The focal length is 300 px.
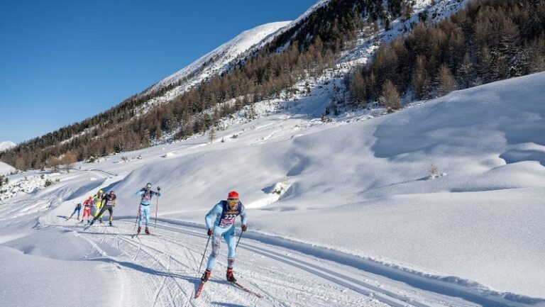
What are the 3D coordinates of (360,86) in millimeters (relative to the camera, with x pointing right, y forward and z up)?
(13621, 47312, 10478)

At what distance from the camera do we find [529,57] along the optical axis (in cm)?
3341

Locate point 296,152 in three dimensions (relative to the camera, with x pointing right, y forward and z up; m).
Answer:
(1.62, 20.77, 0.10)

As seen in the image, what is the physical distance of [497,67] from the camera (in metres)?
35.4

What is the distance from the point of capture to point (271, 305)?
492 cm

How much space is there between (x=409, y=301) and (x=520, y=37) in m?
50.8

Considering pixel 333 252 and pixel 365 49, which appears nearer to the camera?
pixel 333 252

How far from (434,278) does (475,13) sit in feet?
208

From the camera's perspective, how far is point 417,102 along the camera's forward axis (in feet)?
124

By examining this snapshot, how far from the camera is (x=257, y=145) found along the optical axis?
24422mm

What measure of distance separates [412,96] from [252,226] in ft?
123

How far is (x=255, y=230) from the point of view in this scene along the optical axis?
10.6m

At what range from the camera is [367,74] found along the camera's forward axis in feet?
170

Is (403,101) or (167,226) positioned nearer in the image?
(167,226)

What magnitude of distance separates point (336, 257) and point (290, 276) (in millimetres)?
1440

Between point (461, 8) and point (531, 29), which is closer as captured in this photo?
point (531, 29)

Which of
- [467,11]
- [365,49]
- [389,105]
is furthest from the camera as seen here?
[365,49]

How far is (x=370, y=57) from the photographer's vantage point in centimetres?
6538

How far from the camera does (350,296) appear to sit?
512 centimetres

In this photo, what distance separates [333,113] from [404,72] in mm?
12947

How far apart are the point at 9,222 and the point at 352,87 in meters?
45.0

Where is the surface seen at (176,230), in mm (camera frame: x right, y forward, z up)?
(-3803, 12039, -3059)

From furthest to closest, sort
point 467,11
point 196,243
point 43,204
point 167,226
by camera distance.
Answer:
point 467,11 > point 43,204 > point 167,226 > point 196,243
